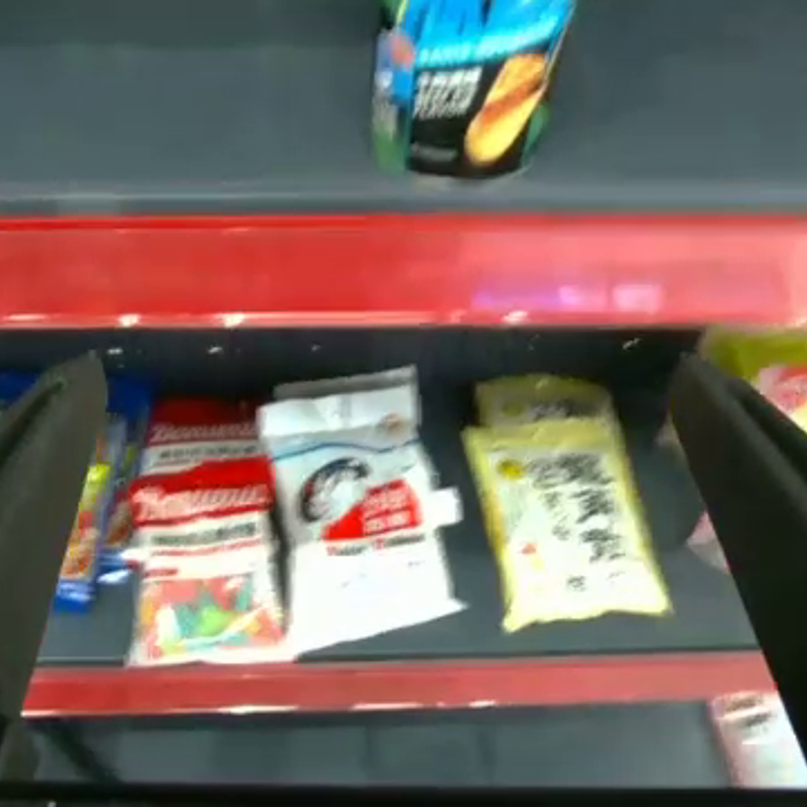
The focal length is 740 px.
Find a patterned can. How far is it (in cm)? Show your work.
Pixel: (476, 81)
Edge pixels: (373, 89), (550, 89)
Size in pixels = 550 − 373 = 177 px
Actual size ≈ 6.0 cm
Distance = focal length × actual size ÷ size in pixels = 740 × 6.0 ÷ 177 = 25.1 cm
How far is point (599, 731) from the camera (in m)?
0.931
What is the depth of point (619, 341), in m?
0.734
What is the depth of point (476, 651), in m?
0.589
